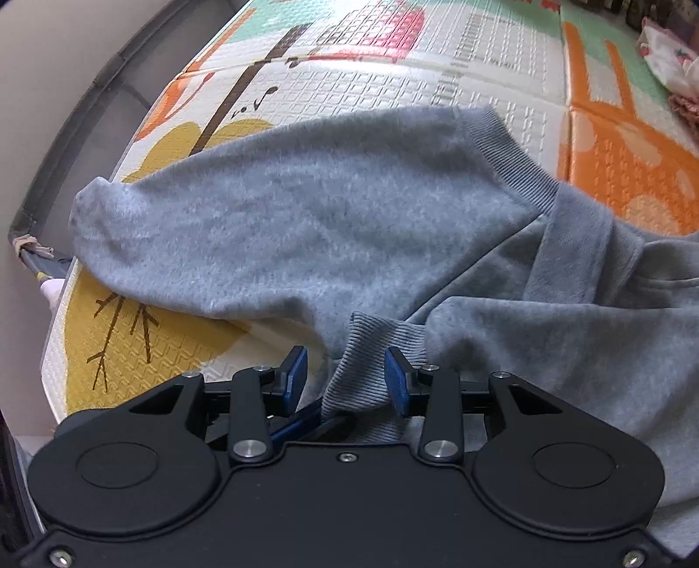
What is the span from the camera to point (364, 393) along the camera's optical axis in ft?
0.52

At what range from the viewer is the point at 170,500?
0.129ft

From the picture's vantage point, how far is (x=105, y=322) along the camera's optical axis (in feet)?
1.01

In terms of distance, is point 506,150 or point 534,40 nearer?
point 506,150

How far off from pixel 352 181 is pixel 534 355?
181mm

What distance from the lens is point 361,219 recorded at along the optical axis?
23.9 cm

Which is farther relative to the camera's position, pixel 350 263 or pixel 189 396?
pixel 350 263

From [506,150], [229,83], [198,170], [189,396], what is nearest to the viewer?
[189,396]

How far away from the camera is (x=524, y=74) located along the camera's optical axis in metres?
0.27

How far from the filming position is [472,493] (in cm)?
4.5

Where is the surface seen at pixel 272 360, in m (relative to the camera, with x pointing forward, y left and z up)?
(0.241, 0.060, -0.056)

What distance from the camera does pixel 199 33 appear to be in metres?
1.17

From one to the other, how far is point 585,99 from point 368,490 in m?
0.41

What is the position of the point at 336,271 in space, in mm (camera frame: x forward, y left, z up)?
(232, 10, 11)

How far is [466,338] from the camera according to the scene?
0.541ft

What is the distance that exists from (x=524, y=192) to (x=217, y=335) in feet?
0.89

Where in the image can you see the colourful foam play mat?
[503,79]

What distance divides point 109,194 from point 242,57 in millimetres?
286
